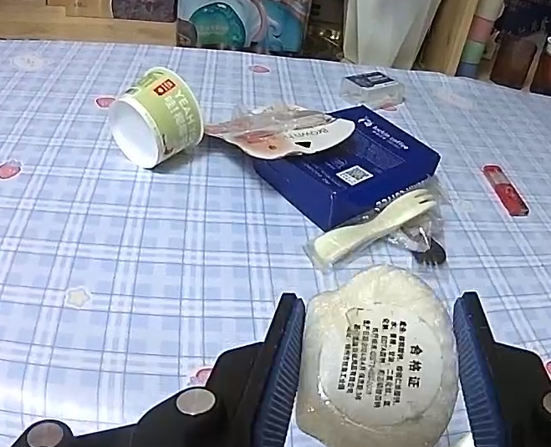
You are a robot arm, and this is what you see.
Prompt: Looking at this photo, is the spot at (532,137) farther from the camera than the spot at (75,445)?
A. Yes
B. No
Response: A

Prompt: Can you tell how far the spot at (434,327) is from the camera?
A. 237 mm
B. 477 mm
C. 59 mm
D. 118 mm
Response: D

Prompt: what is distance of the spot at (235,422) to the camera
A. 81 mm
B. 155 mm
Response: A

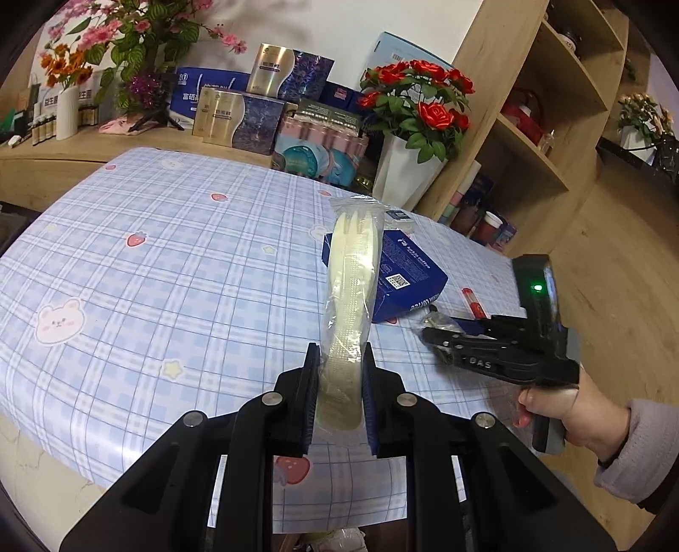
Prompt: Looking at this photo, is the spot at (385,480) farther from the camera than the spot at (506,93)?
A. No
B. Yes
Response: A

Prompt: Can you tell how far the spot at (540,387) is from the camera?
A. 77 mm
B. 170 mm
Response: B

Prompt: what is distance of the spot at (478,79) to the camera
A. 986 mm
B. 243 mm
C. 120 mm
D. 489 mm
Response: D

